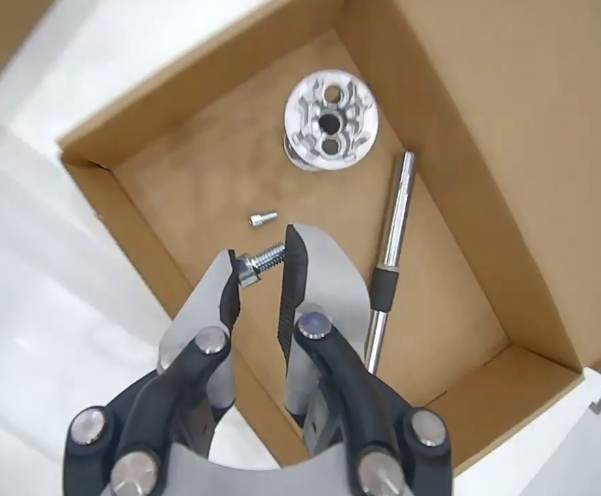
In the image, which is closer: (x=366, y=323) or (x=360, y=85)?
(x=366, y=323)

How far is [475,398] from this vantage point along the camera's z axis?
274mm

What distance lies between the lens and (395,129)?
0.259 metres

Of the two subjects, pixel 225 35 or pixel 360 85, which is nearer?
pixel 225 35

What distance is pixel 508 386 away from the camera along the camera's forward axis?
0.267 m

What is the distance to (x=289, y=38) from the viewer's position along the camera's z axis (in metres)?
0.219

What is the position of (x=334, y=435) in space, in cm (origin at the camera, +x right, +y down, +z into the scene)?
(0.8, 4.2, 7.5)

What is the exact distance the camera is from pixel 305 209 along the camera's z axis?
262 millimetres

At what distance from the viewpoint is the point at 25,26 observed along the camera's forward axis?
20.5 centimetres

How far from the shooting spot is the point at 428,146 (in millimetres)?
238

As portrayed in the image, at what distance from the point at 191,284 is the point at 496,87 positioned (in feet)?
0.791

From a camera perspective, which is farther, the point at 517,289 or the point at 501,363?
the point at 501,363

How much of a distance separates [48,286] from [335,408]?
264 millimetres

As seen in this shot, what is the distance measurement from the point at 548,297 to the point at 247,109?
0.809 ft

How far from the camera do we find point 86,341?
0.254 metres

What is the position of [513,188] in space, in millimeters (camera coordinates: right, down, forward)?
(131, -35, 209)

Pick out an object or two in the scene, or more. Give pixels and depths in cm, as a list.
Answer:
- tiny screw [262,217]: 25.2 cm
- round machined disc [330,121]: 20.1 cm
- small silver bolt [259,264]: 12.6 cm
- long metal rod [392,245]: 25.5 cm

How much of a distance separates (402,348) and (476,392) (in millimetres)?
66
